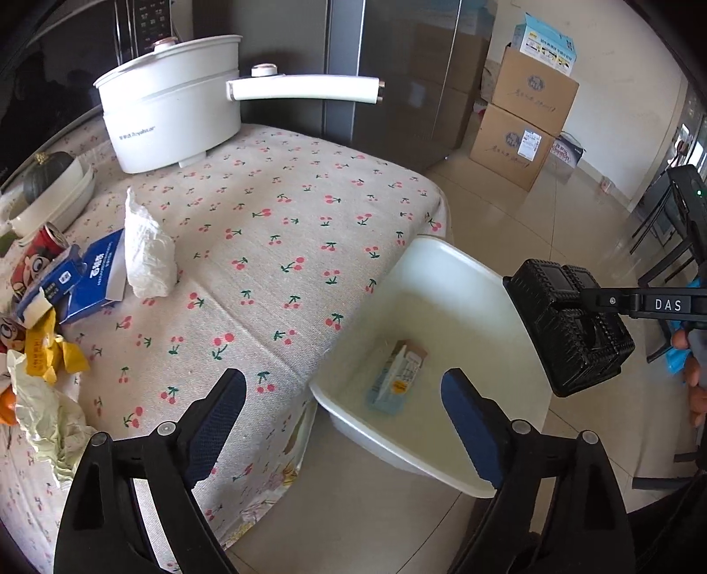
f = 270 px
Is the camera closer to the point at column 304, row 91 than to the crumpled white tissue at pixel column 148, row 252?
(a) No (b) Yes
a
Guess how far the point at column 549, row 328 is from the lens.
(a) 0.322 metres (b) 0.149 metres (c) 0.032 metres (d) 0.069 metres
b
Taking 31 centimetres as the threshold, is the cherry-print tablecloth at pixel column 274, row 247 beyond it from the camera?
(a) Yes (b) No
b
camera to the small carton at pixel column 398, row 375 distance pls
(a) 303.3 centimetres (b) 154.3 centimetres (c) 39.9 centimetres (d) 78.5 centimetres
c
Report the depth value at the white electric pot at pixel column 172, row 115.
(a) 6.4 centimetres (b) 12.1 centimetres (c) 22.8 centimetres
c
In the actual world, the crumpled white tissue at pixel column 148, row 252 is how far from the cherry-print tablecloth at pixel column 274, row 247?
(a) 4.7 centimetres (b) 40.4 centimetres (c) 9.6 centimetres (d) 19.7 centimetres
c
